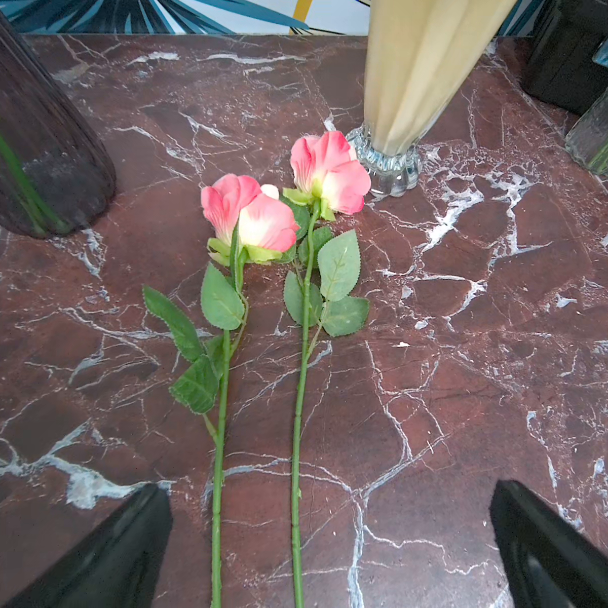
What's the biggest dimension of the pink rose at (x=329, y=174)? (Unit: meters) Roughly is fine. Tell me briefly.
close to 0.08m
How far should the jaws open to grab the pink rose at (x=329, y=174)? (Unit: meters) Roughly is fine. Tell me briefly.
About 0.06m, judging by the image.
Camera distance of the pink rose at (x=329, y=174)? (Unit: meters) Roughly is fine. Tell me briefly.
The depth is 0.31m.
